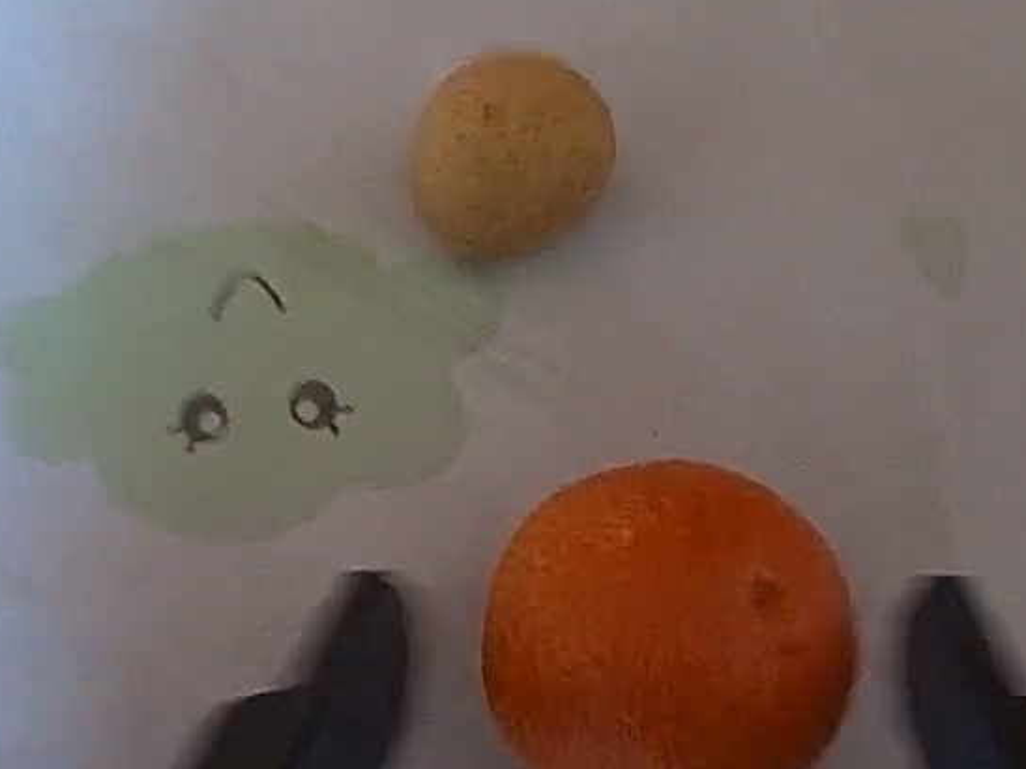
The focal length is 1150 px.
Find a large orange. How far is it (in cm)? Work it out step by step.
Location: (665, 614)
Endpoints: (483, 643), (854, 643)
Size in the image = 854 − 483 = 371 px
Physical size ≈ 3.7 cm
Depth = focal length × physical size / size in the image = 1150 × 3.7 / 371 = 11.5 cm
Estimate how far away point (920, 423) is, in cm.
15.4
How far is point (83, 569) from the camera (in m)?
0.124
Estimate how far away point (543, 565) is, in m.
0.109
